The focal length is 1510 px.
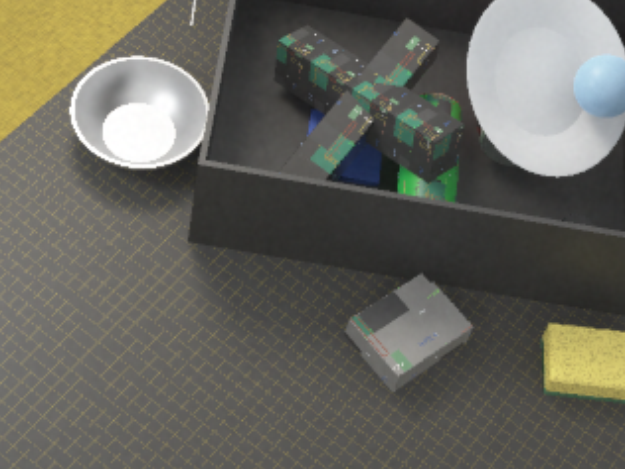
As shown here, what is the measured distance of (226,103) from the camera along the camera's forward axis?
1411mm

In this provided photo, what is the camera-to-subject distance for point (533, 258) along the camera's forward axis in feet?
4.226

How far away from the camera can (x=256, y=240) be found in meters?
1.313

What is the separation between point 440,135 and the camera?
1301 mm

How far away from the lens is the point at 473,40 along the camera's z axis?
1.305 meters

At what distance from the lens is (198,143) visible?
52.75 inches

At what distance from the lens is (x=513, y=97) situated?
4.385 feet

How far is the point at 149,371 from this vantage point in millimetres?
1255

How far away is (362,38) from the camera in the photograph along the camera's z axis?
1477mm
